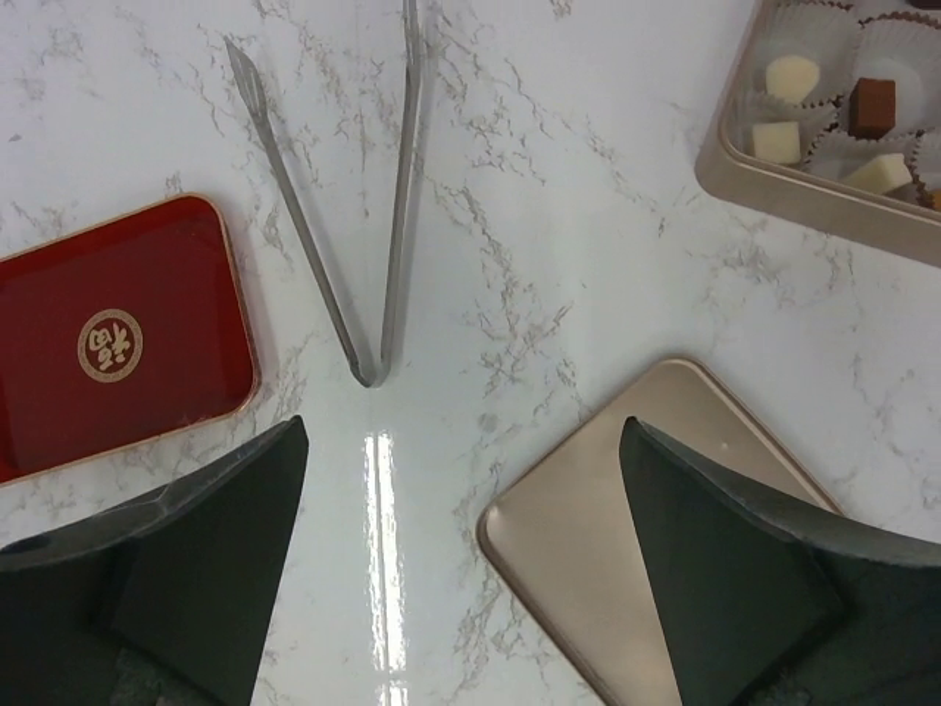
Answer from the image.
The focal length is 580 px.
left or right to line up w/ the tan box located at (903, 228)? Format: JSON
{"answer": "right"}

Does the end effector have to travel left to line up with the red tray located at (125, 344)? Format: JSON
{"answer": true}

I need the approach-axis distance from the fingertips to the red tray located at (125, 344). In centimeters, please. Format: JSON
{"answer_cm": 20.5}

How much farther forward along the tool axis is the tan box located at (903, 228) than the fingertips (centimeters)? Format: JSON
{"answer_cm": 18.1}

